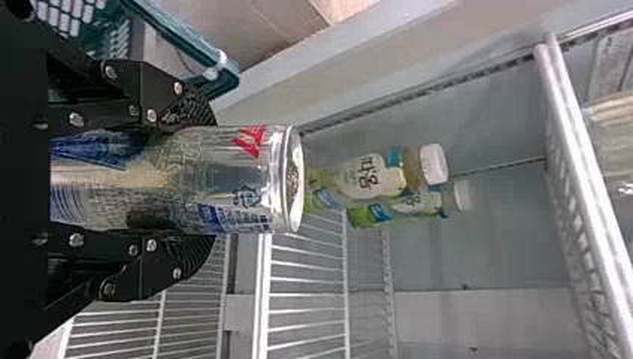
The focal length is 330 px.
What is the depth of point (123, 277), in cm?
11.2
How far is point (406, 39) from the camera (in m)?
0.27
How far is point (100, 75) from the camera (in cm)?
10.8
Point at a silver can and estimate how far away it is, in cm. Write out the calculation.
Position in the image: (200, 180)
Opposite edges: (176, 134), (178, 228)
Size in pixels = sqrt((178 - 176)^2 + (228 - 134)^2) = 94 px
Physical size: about 4.2 cm
Depth = focal length * physical size / size in pixels = 330 * 4.2 / 94 = 14.7 cm
